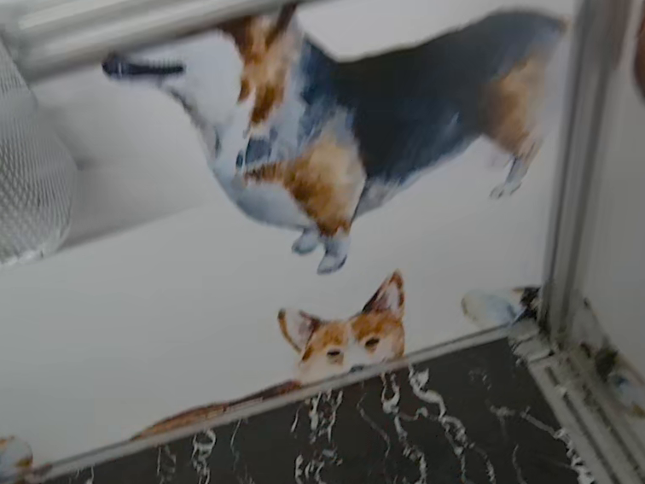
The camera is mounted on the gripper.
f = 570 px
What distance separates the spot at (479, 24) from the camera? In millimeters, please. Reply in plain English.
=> 450 millimetres or so.
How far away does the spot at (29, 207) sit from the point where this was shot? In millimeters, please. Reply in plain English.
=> It's roughly 371 millimetres from the lens.
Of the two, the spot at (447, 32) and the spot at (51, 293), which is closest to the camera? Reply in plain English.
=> That's the spot at (447, 32).
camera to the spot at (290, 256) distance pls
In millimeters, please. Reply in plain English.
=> 558 millimetres or so.
